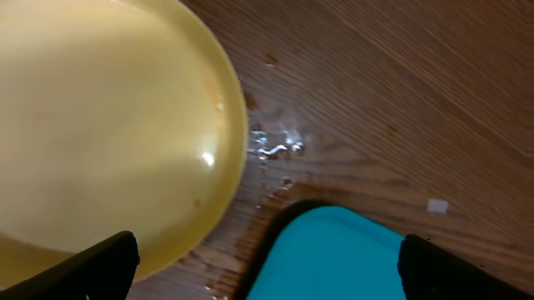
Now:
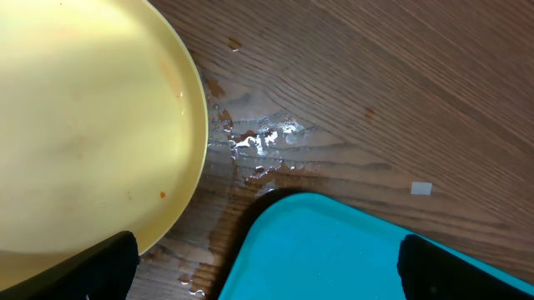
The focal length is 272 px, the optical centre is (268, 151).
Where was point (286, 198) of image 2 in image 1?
[312, 210]
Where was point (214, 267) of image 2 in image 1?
[238, 274]
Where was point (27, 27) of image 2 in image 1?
[84, 38]
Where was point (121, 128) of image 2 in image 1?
[162, 136]
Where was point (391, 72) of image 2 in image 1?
[414, 92]
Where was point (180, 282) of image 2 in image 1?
[205, 287]
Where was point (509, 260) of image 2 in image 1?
[519, 281]
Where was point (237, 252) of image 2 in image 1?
[261, 261]
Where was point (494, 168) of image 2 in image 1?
[507, 189]
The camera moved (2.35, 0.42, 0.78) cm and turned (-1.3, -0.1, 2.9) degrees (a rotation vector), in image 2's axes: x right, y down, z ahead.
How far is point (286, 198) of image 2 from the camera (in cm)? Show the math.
Match in image 1: (312, 210)
Lens distortion: small
Corrected for the turn = (312, 210) rotated by (1.3, 0.1, -2.9) degrees = (315, 201)
Disparity in x = 315 - 286 = 29 px
Pixels from centre = 315 - 268 = 47 px
Depth = (focal length × move right - pixels from centre × move ahead) / disparity = (272 × 2.35 - 47 × 0.78) / 29 = (639.2 - 36.66) / 29 = 602.54 / 29 = 20.8 cm
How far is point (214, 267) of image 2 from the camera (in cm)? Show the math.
Match in image 1: (238, 274)
Lens distortion: small
Corrected for the turn = (238, 274) rotated by (1.3, 0.1, -2.9) degrees = (245, 268)
Disparity in x = 245 - 214 = 31 px
Pixels from centre = 245 - 268 = -23 px
Depth = (focal length × move right - pixels from centre × move ahead) / disparity = (272 × 2.35 - (-23) × 0.78) / 31 = (639.2 - (-17.94)) / 31 = 657.14 / 31 = 21.2 cm
